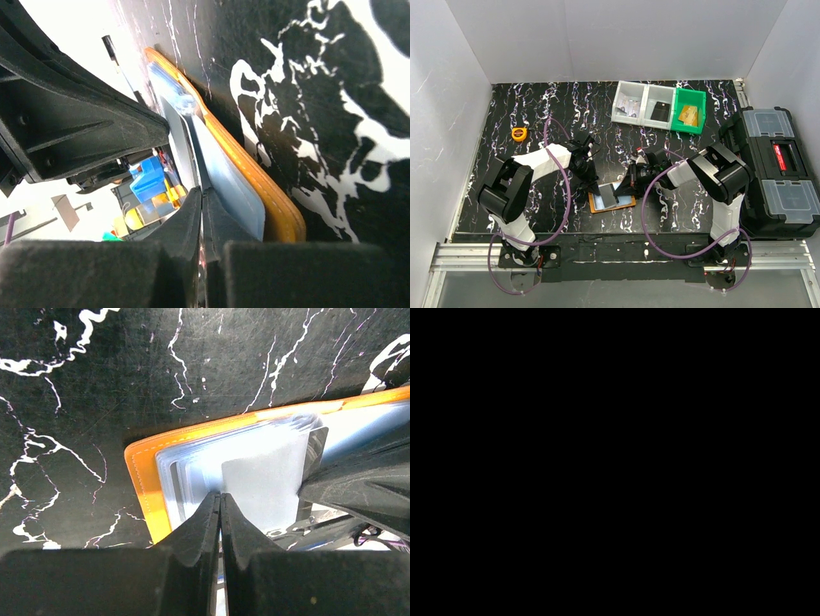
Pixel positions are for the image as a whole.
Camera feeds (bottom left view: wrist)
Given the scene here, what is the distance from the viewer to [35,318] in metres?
0.072

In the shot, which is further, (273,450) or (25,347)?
(273,450)

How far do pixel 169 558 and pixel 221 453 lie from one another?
0.094m

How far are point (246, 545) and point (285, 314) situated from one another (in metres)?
0.073

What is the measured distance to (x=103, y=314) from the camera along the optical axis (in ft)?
0.249

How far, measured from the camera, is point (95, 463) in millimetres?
119

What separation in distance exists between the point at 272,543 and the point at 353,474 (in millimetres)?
88

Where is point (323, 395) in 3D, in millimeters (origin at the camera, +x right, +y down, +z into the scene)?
(56, -31, 133)

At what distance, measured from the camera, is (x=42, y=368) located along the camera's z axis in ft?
0.269

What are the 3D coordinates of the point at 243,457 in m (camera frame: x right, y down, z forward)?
(0.018, -0.002, 0.135)

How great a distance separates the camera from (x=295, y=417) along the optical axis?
131 mm

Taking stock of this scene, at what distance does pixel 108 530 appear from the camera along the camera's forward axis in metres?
0.167

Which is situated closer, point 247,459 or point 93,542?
point 247,459

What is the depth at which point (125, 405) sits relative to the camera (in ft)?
0.332

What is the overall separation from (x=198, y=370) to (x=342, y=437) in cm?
9.2

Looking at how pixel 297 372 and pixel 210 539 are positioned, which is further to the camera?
pixel 297 372

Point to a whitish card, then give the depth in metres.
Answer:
(262,480), 0.152 metres

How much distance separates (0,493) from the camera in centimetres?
11.5
